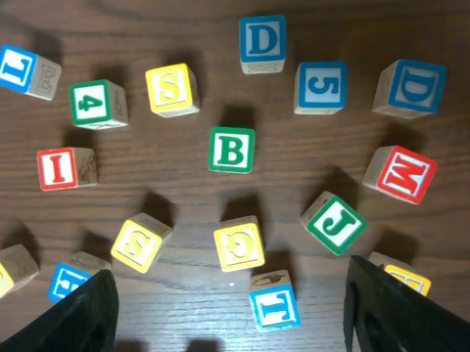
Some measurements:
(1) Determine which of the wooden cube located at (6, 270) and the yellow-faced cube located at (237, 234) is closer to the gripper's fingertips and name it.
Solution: The yellow-faced cube
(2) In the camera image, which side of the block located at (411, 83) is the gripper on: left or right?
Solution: Left
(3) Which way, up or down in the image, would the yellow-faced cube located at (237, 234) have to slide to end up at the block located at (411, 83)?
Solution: Up
